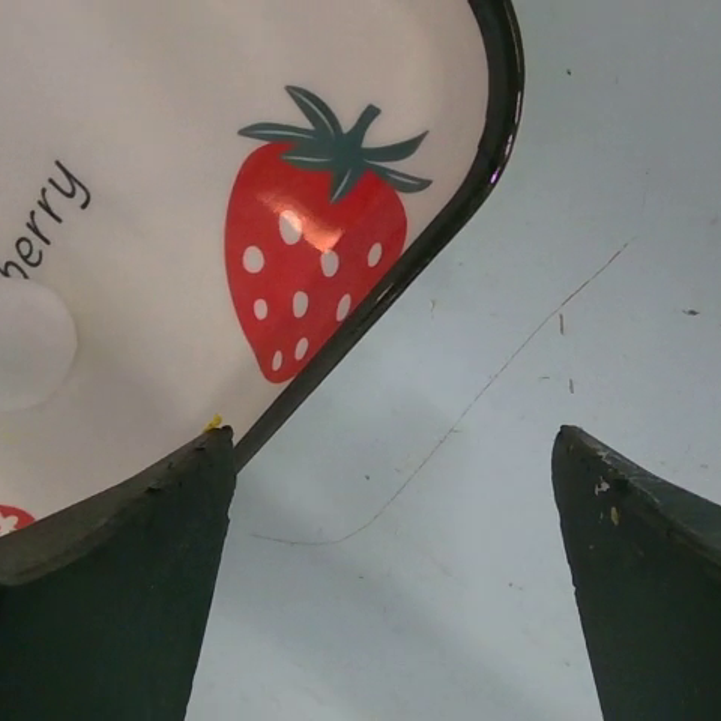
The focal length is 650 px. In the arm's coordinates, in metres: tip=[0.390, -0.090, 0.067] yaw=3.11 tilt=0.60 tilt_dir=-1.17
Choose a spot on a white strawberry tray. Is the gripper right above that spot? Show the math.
White strawberry tray: pixel (108, 199)
Going straight down, the gripper lands at: (441, 368)
Gap right in the image ≈ -0.108 m
Gap up in the image ≈ 0.049 m
Image right, in the arm's axes = (cos(yaw), sin(yaw)) = (cos(3.11), sin(3.11)) = (-1.000, 0.032)
Image up, in the arm's axes = (-sin(yaw), cos(yaw)) = (-0.032, -1.000)
Move = gap right * image right + gap up * image up = -0.108 * (-1.000, 0.032) + 0.049 * (-0.032, -1.000) = (0.106, -0.052) m
Target = tip + move = (0.390, -0.090) + (0.106, -0.052) = (0.496, -0.142) m
Distance to move = sqrt(0.106^2 + (-0.052)^2) = 0.118 m
Lined up (within 0.02 m)? 0.118 >= 0.02, so no
